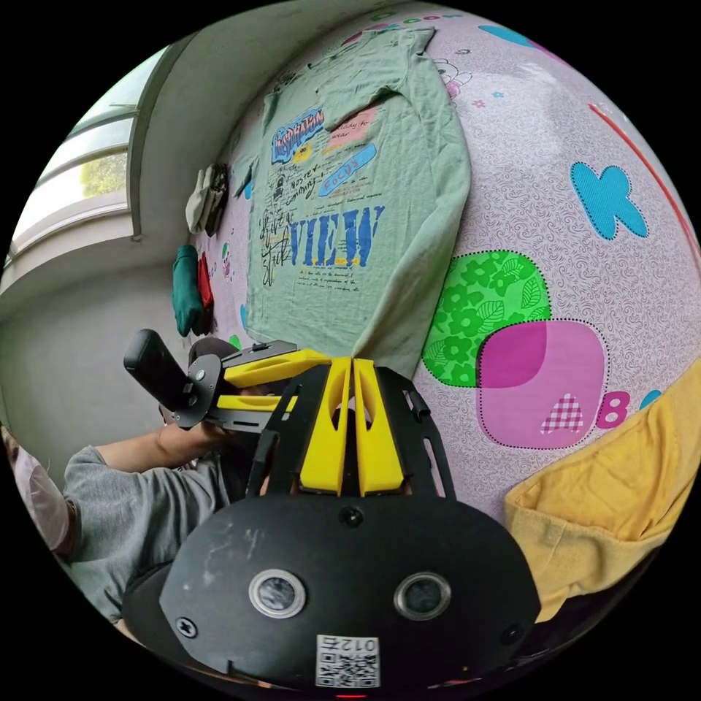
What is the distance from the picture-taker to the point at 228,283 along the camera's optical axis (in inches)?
25.96

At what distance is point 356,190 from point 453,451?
0.389 meters

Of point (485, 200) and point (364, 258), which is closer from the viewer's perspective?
point (485, 200)

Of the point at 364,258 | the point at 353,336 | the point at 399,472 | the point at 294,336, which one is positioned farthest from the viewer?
the point at 294,336

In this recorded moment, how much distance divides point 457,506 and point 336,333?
303 millimetres

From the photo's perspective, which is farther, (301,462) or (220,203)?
(220,203)

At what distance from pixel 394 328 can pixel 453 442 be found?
0.167 metres

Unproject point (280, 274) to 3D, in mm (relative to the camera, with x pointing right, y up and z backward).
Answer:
(-154, 179, -408)

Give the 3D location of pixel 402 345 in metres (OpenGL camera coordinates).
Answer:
(0.064, 0.016, -0.250)

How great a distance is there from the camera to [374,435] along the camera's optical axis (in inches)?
2.89

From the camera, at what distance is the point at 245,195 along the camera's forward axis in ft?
1.540

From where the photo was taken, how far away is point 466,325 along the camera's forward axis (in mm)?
199

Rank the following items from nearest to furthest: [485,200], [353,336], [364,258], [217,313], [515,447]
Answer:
[485,200]
[515,447]
[364,258]
[353,336]
[217,313]

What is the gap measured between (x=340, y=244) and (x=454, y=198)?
0.173m

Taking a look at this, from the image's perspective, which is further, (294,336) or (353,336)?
(294,336)

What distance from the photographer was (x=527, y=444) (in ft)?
0.561

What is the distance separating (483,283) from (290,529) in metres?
0.236

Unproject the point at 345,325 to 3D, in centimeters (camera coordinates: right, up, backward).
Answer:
(-1.0, 5.0, -31.5)

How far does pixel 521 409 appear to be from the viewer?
0.570ft

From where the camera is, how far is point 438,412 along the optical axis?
24.3 cm

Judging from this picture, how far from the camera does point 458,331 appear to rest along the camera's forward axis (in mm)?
207

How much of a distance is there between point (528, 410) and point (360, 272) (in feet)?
0.892

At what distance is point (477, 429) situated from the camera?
212 millimetres
